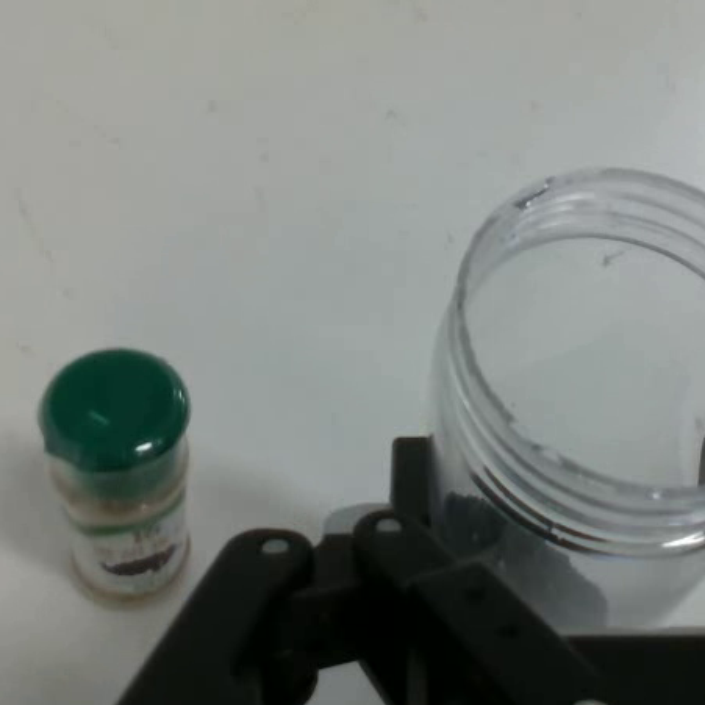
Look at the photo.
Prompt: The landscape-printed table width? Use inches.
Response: not visible

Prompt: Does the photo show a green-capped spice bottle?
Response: yes

